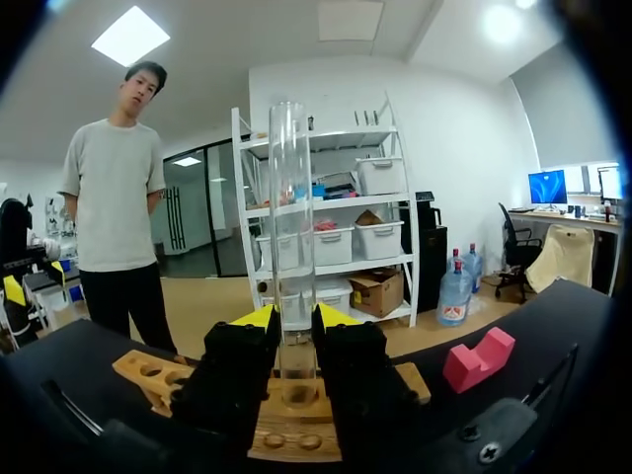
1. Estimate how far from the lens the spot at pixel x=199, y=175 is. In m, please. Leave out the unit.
3.11
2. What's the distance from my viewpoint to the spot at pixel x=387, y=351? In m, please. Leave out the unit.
1.09
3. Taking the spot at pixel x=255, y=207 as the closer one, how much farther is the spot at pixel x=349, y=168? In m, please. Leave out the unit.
0.36
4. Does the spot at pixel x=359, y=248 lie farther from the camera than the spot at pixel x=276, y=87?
nope
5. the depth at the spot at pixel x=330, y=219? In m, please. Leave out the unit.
1.67
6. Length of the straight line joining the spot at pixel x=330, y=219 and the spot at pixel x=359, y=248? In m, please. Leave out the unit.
0.40
